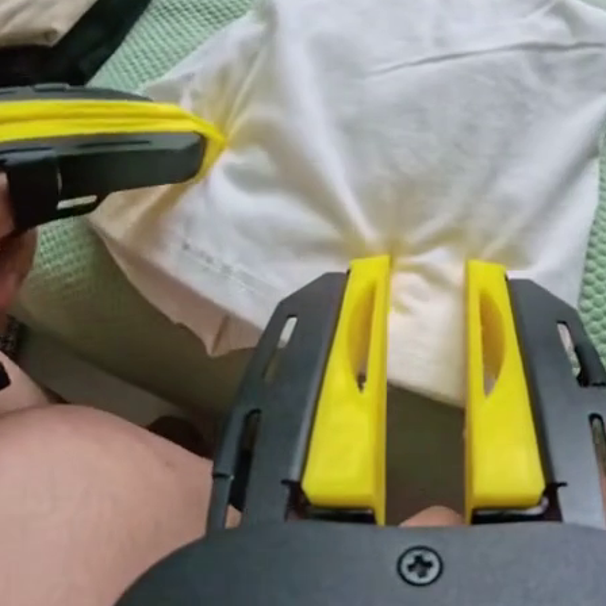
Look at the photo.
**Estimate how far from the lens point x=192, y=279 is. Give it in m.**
0.208 metres.

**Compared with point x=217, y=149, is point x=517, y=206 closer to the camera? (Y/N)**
Y.

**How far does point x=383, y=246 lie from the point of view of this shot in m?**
0.186 metres.

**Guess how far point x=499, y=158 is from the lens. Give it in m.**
0.181 metres.

